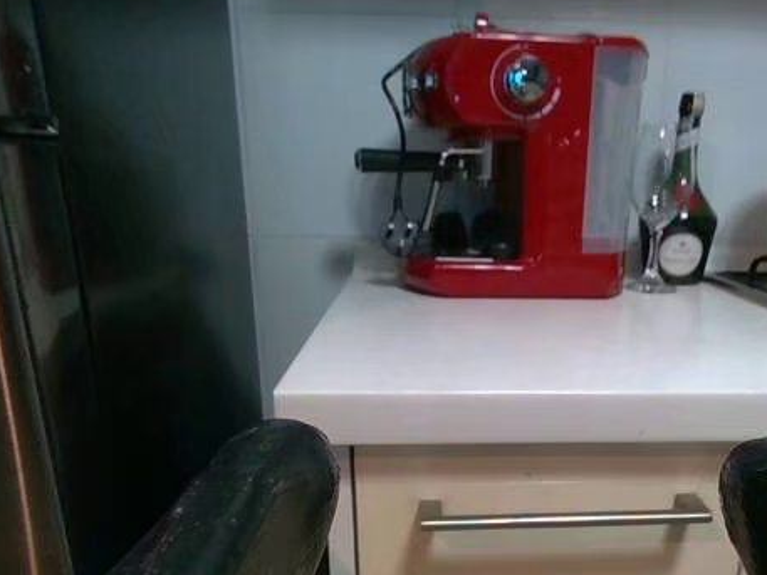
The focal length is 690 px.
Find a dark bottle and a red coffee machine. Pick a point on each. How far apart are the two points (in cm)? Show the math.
Dark bottle: at (688, 235), depth ≈ 86.7 cm
Red coffee machine: at (536, 111), depth ≈ 70.9 cm
Difference across the image ≈ 22.7 cm
Depth difference = 86.7 - 70.9 = 15.8 cm
Straight-line distance = sqrt(difference across the image^2 + depth difference^2) = sqrt(22.7^2 + 15.8^2) = 27.7 cm
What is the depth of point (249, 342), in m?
0.90
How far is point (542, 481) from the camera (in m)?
0.46
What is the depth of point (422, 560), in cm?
47.6
